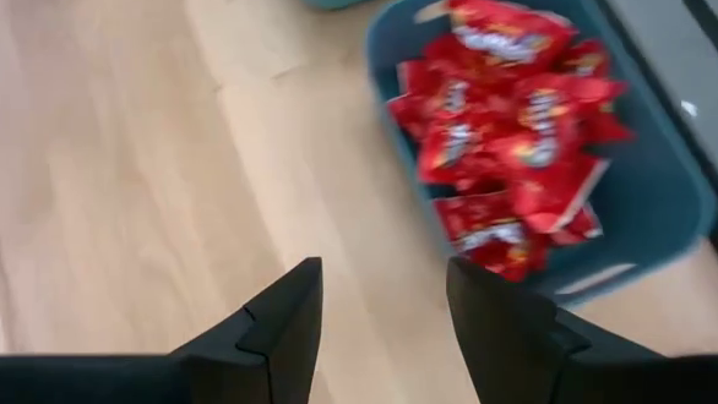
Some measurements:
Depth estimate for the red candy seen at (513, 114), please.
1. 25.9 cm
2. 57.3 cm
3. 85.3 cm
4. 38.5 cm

1

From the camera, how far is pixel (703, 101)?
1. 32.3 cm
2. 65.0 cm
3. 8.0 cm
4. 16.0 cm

1

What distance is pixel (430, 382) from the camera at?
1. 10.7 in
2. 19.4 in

1

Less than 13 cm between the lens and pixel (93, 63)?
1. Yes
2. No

2

